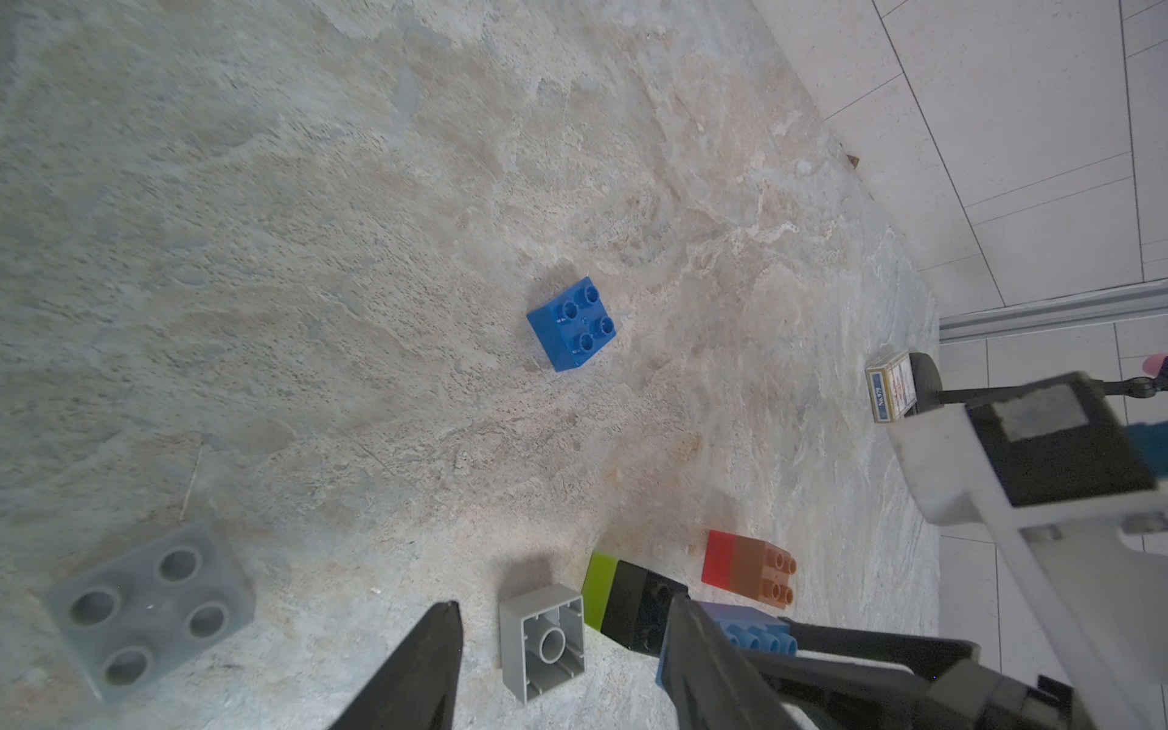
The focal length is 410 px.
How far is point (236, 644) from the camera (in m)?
0.124
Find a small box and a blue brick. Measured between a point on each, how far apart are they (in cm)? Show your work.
Small box: pixel (890, 395), depth ≈ 43.3 cm
Blue brick: pixel (573, 323), depth ≈ 19.1 cm
Difference across the image ≈ 34.4 cm
Depth difference = 43.3 − 19.1 = 24.2 cm
Straight-line distance = √(difference across the image² + depth difference²) = √(34.4² + 24.2²) = 42.1 cm
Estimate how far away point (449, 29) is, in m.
0.184
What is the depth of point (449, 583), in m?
0.163
